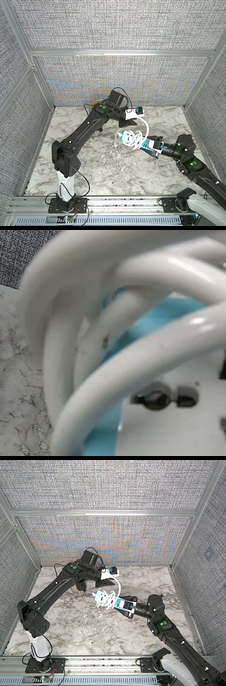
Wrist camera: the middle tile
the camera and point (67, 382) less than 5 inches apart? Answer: Yes
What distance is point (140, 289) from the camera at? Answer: Roughly 2.7 inches from the viewpoint.
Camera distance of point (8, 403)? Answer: About 19.0 inches from the camera.
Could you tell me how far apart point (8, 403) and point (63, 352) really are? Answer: Looks like 17.3 inches.
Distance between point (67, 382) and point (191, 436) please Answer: Just about 1.3 inches.
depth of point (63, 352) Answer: That's 2.9 inches.
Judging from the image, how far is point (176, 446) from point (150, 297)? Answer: Roughly 1.3 inches in a straight line.
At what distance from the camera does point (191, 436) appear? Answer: I'd estimate 2.6 inches.
